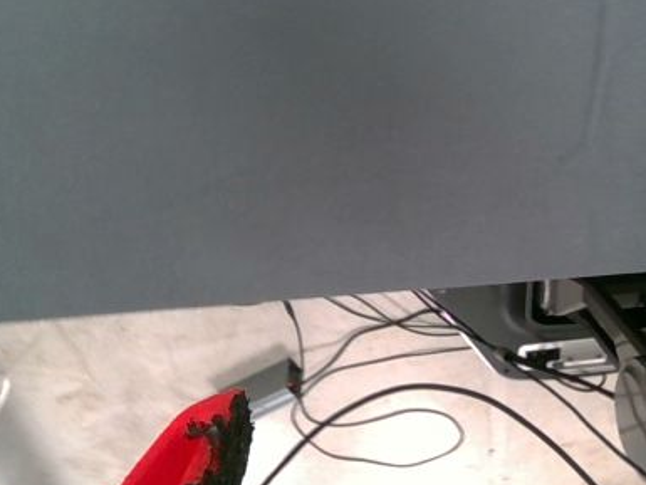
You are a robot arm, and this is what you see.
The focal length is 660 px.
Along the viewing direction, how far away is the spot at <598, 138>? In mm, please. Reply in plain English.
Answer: The distance from the camera to the spot at <598, 138> comes out to 273 mm.
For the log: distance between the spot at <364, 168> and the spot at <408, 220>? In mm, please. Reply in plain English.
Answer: The actual distance between the spot at <364, 168> and the spot at <408, 220> is close to 33 mm.
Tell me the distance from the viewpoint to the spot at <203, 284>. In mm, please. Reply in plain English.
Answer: The range from the camera to the spot at <203, 284> is 319 mm.
